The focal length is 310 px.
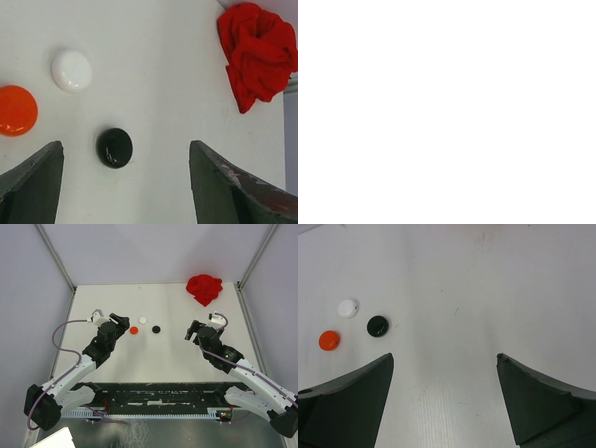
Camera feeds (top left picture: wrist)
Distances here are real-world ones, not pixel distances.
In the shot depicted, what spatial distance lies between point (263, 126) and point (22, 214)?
2.270ft

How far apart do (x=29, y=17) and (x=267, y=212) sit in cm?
32.6

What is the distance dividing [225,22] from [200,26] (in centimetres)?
6.9

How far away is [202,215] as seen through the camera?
12.4 centimetres

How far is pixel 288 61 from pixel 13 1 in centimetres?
47.2

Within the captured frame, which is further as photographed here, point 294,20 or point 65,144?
point 294,20

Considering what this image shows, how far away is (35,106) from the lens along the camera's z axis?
0.30m

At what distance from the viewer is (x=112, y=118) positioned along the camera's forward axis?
1.288 ft

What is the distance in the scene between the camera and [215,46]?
0.62 metres

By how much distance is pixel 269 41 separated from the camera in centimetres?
60.7

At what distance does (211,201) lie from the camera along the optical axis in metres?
0.11

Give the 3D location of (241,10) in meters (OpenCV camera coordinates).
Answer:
(0.183, -0.202, 0.624)

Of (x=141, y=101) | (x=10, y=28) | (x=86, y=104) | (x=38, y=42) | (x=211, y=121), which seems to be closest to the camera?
(x=10, y=28)

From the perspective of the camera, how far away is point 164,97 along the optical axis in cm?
47.6

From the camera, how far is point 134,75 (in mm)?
436

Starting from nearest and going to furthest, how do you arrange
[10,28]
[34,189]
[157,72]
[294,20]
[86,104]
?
[34,189], [10,28], [86,104], [157,72], [294,20]

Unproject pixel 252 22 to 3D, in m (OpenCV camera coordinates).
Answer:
(0.196, -0.169, 0.600)

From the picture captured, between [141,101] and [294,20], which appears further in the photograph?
[294,20]

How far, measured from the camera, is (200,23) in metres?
0.59

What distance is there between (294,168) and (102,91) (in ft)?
2.07

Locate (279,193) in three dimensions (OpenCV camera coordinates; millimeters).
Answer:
(36, 23, 89)

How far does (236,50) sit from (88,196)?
41.6cm
